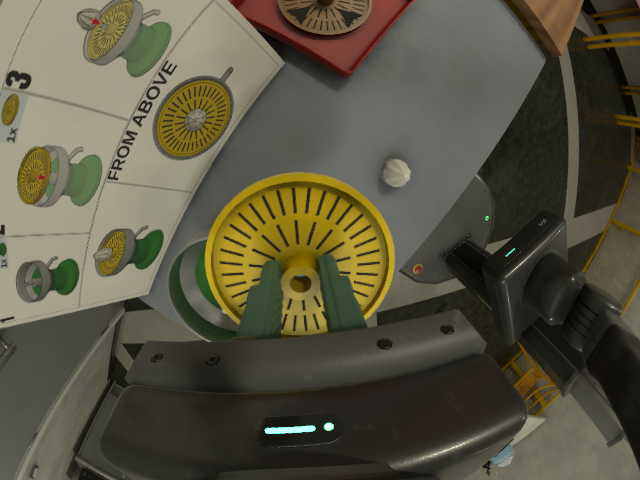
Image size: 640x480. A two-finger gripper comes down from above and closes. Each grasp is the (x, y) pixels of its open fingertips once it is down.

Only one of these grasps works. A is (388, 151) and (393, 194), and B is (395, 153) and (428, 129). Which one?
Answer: A

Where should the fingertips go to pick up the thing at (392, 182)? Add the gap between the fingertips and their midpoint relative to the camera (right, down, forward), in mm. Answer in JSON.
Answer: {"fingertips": [[374, 174], [412, 169]], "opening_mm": 56, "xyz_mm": [100, -91, 322]}

